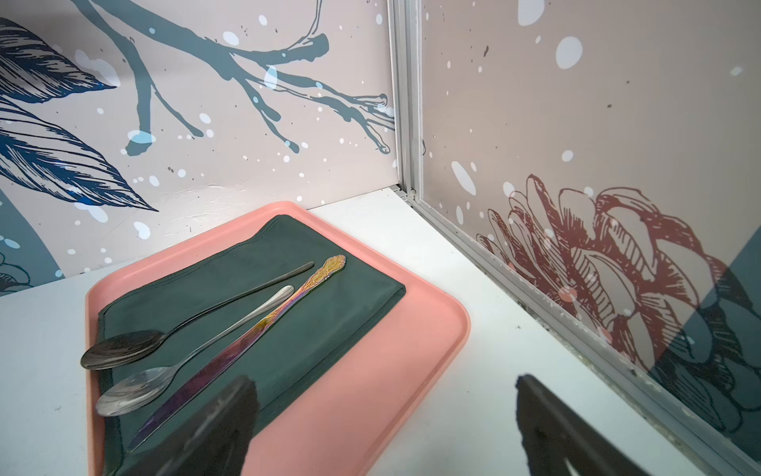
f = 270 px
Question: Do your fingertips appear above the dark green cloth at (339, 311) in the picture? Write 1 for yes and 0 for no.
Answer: 0

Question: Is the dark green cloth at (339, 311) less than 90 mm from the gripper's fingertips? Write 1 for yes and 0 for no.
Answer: 0

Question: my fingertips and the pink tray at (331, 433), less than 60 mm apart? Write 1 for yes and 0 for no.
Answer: 0

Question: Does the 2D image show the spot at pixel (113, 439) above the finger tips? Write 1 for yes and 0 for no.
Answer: 0

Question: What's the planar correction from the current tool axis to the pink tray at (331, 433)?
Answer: 36 mm to the left and 112 mm down

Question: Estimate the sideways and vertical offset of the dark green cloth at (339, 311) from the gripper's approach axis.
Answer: 43 mm to the left and 92 mm down

